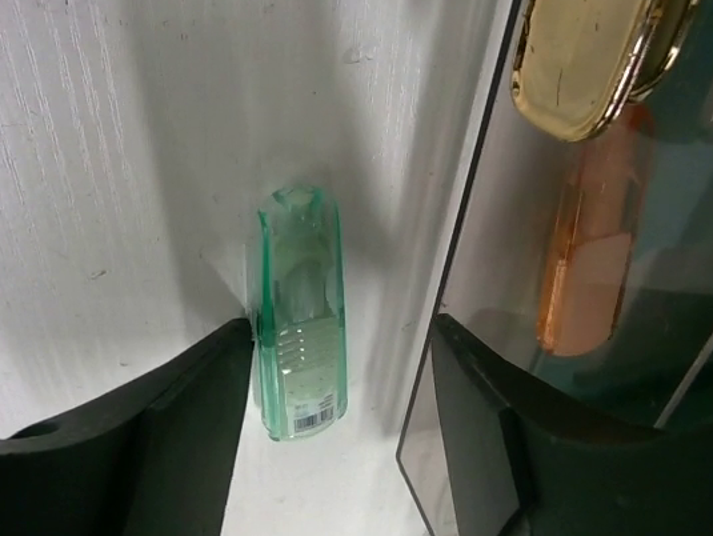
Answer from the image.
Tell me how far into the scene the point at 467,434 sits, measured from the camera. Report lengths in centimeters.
approx. 10.1 centimeters
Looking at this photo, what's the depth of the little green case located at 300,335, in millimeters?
approx. 141 millimeters
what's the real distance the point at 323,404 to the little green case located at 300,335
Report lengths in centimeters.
approx. 2.6 centimeters
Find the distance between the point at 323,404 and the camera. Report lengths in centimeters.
approx. 15.5 centimeters
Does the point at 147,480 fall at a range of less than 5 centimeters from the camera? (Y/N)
N
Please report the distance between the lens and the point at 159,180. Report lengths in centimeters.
approx. 11.8 centimeters
